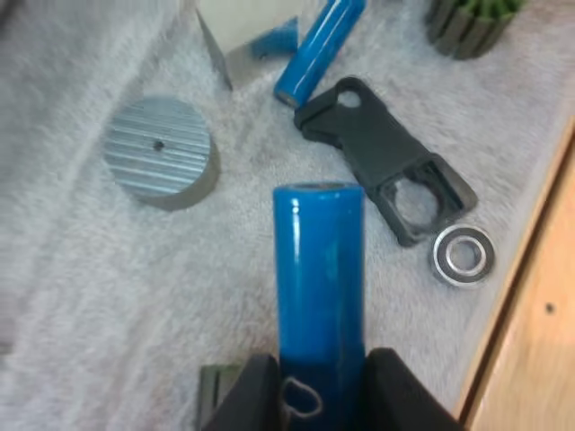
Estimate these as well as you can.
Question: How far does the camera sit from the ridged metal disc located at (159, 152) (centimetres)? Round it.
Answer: 25 centimetres.

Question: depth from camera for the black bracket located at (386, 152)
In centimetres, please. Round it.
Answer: 27 centimetres.

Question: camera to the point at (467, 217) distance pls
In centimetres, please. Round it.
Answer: 28 centimetres.

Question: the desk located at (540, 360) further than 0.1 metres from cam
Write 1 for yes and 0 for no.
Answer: 1

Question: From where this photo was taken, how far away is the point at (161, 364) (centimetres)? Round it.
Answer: 27 centimetres.

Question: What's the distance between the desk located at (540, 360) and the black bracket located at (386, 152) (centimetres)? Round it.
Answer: 13 centimetres.

